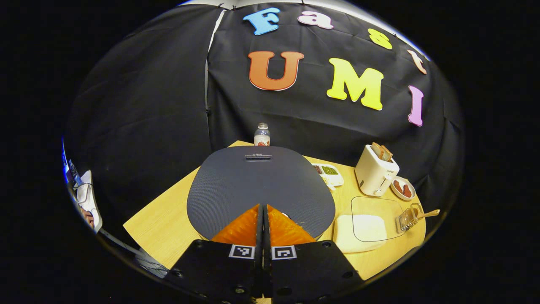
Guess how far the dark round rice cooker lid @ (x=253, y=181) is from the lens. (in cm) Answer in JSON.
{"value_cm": 18.8}

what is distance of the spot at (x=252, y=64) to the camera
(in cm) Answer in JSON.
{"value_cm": 57.6}

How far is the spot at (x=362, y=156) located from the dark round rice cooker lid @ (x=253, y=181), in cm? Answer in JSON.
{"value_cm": 51.7}

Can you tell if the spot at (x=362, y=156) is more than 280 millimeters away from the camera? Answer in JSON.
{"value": true}

